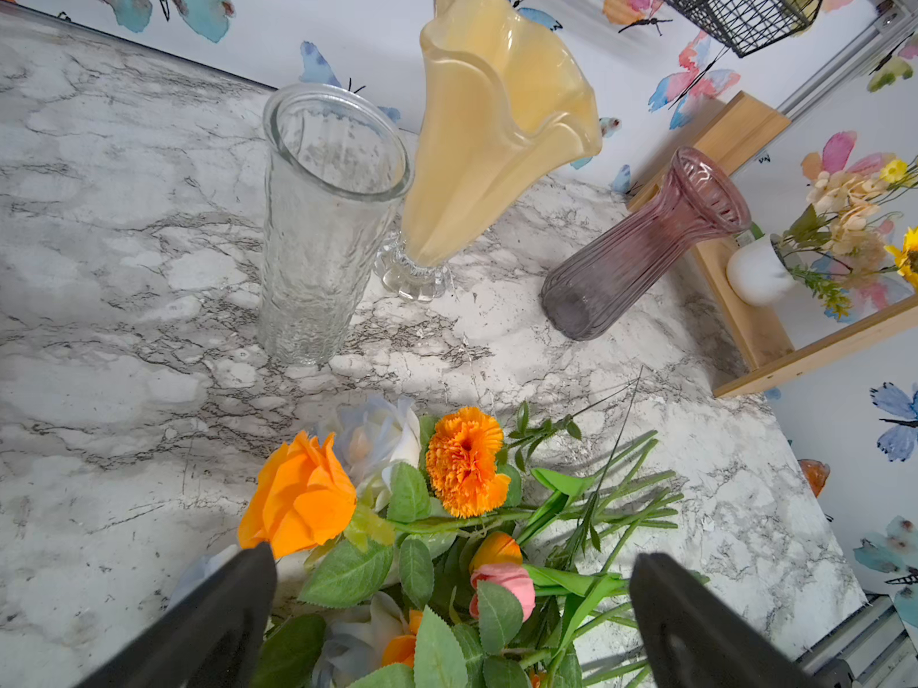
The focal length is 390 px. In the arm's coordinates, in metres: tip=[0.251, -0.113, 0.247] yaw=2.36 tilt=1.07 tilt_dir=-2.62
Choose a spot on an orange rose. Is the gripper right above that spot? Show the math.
Orange rose: at (299, 512)
Where the gripper would land: (332, 586)
Error right in the image: about -0.026 m
Error up in the image: about 0.031 m
Image right, in the arm's axes = (cos(yaw), sin(yaw)) = (cos(2.36), sin(2.36)) = (-0.710, 0.704)
Image up, in the arm's axes = (-sin(yaw), cos(yaw)) = (-0.704, -0.710)
Move = error right * image right + error up * image up = -0.026 * (-0.710, 0.704) + 0.031 * (-0.704, -0.710) = (-0.003, -0.040) m
Goal = tip + move = (0.251, -0.113) + (-0.003, -0.040) = (0.248, -0.153) m
Distance to move = sqrt((-0.003)^2 + (-0.040)^2) = 0.040 m
Lined up (within 0.02 m)? 0.040 >= 0.02, so no
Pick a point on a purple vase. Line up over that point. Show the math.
Purple vase: at (696, 208)
Where the gripper would land: (332, 586)
Error right in the image: about 0.246 m
Error up in the image: about 0.267 m
Image right, in the arm's axes = (cos(yaw), sin(yaw)) = (cos(2.36), sin(2.36)) = (-0.710, 0.704)
Image up, in the arm's axes = (-sin(yaw), cos(yaw)) = (-0.704, -0.710)
Move = error right * image right + error up * image up = 0.246 * (-0.710, 0.704) + 0.267 * (-0.704, -0.710) = (-0.363, -0.016) m
Goal = tip + move = (0.251, -0.113) + (-0.363, -0.016) = (-0.112, -0.129) m
Distance to move = sqrt((-0.363)^2 + (-0.016)^2) = 0.363 m
Lined up before the move (within 0.02 m)? 0.363 >= 0.02, so no
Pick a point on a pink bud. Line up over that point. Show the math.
Pink bud: at (505, 574)
Where the gripper would land: (332, 586)
Error right in the image: about 0.106 m
Error up in the image: about 0.007 m
Image right, in the arm's axes = (cos(yaw), sin(yaw)) = (cos(2.36), sin(2.36)) = (-0.710, 0.704)
Image up, in the arm's axes = (-sin(yaw), cos(yaw)) = (-0.704, -0.710)
Move = error right * image right + error up * image up = 0.106 * (-0.710, 0.704) + 0.007 * (-0.704, -0.710) = (-0.080, 0.070) m
Goal = tip + move = (0.251, -0.113) + (-0.080, 0.070) = (0.171, -0.043) m
Distance to move = sqrt((-0.080)^2 + 0.070^2) = 0.106 m
Lined up before the move (within 0.02 m)? 0.106 >= 0.02, so no
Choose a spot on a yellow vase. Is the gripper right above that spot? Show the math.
Yellow vase: at (509, 113)
Where the gripper would land: (332, 586)
Error right in the image: about 0.040 m
Error up in the image: about 0.221 m
Image right, in the arm's axes = (cos(yaw), sin(yaw)) = (cos(2.36), sin(2.36)) = (-0.710, 0.704)
Image up, in the arm's axes = (-sin(yaw), cos(yaw)) = (-0.704, -0.710)
Move = error right * image right + error up * image up = 0.040 * (-0.710, 0.704) + 0.221 * (-0.704, -0.710) = (-0.184, -0.129) m
Goal = tip + move = (0.251, -0.113) + (-0.184, -0.129) = (0.067, -0.242) m
Distance to move = sqrt((-0.184)^2 + (-0.129)^2) = 0.225 m
Lined up (within 0.02 m)? 0.225 >= 0.02, so no
